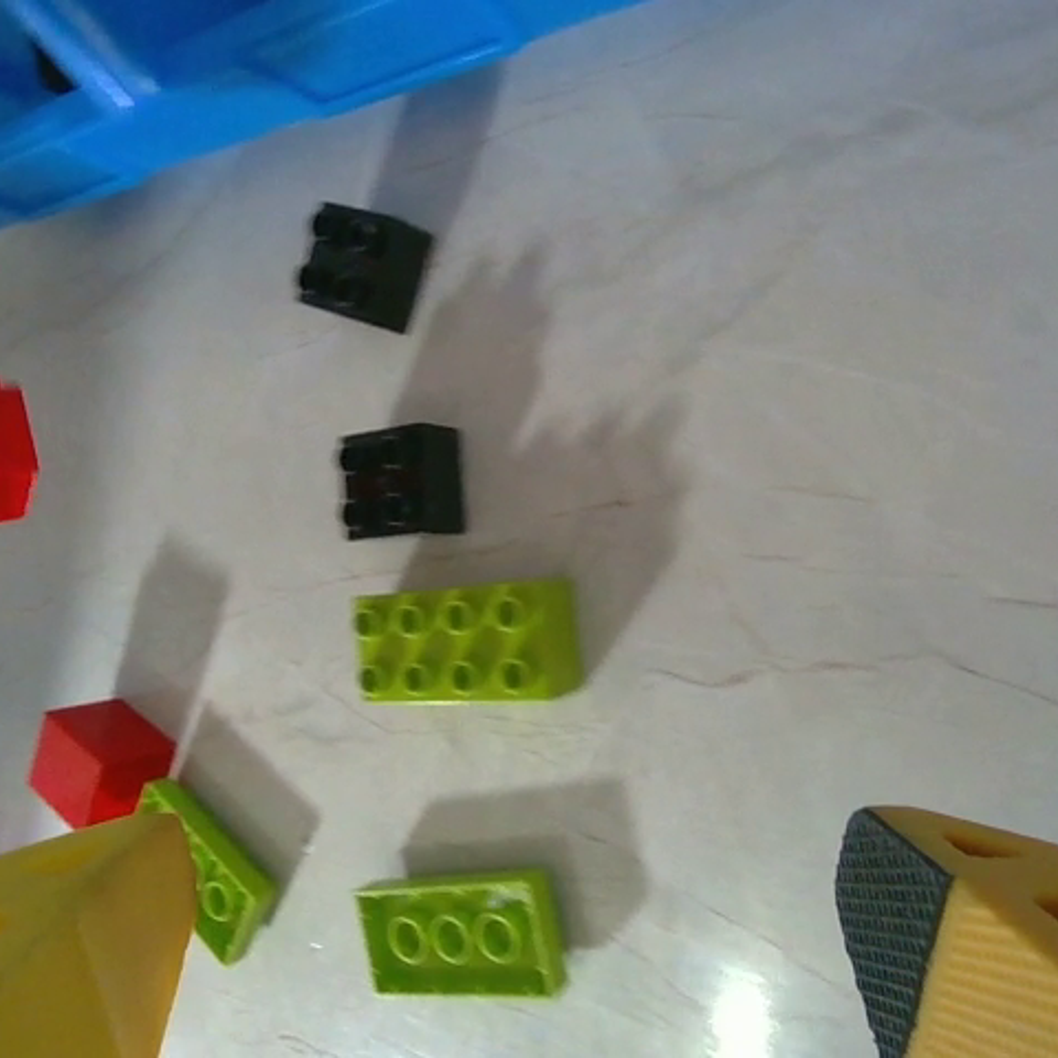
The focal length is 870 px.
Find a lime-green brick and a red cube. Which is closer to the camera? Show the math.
Lime-green brick: pixel (461, 929), depth ≈ 24.5 cm
Red cube: pixel (95, 763), depth ≈ 30.1 cm
Depths: 24.5 < 30.1
Answer: lime-green brick
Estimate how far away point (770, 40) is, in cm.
21.1
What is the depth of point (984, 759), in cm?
18.7
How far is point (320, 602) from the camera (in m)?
0.288
